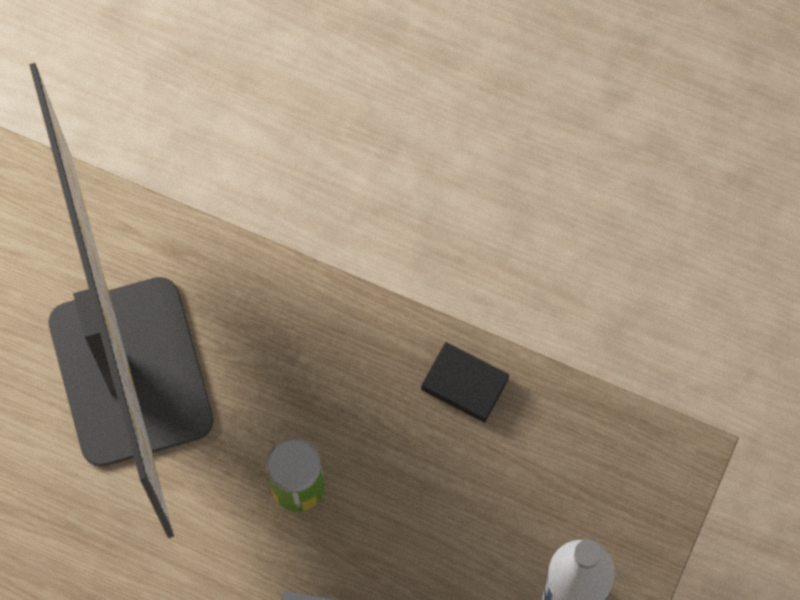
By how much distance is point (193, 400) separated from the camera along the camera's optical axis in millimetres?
3215

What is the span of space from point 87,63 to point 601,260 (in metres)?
0.866

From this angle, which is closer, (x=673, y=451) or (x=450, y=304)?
(x=673, y=451)

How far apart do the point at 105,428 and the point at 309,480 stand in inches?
11.76

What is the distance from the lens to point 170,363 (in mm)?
3230

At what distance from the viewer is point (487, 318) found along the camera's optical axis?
3913 millimetres

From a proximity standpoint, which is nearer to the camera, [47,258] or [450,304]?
[47,258]

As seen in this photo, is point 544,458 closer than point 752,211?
Yes

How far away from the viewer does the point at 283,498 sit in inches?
122.78

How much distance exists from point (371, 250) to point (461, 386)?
77.8 cm

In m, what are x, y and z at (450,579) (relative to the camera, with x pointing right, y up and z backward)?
(0.062, -0.344, -3.156)

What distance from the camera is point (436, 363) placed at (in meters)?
3.209

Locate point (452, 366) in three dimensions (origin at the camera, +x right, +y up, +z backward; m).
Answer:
(0.066, -0.083, -3.208)

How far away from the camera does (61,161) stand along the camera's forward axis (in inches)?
112.32

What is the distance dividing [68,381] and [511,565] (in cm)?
60.1

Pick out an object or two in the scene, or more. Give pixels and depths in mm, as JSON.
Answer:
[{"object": "monitor", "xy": [145, 347], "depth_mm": 3236}, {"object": "can", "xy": [295, 474], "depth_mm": 3071}]

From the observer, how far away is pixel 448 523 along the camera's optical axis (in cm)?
317.6

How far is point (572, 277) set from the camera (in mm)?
3931
